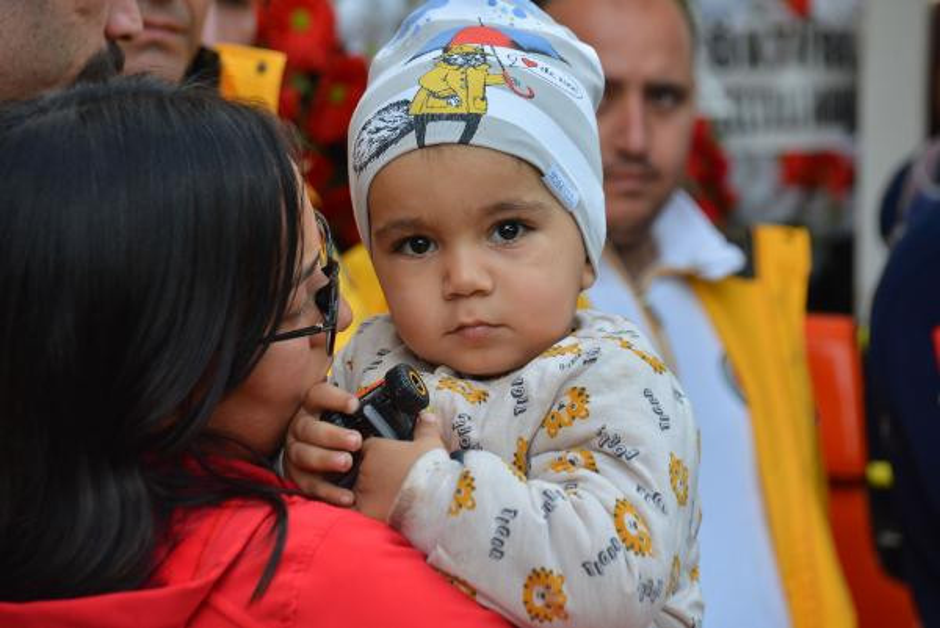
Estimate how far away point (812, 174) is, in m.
5.570
